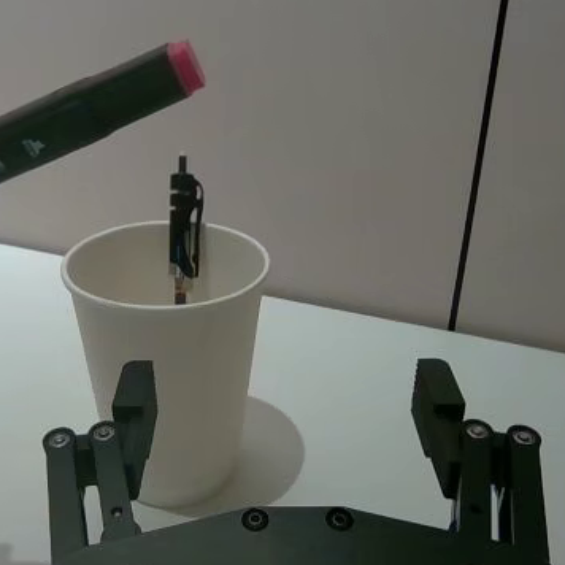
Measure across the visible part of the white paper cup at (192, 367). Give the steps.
Physical span: about 12.7 cm
Edge pixels: (154, 223), (222, 482)
Span in the image = sqrt((222 - 154)^2 + (482 - 223)^2) = 268 px
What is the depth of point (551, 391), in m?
0.37
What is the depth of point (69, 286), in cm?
24.4
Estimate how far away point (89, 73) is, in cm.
46.5
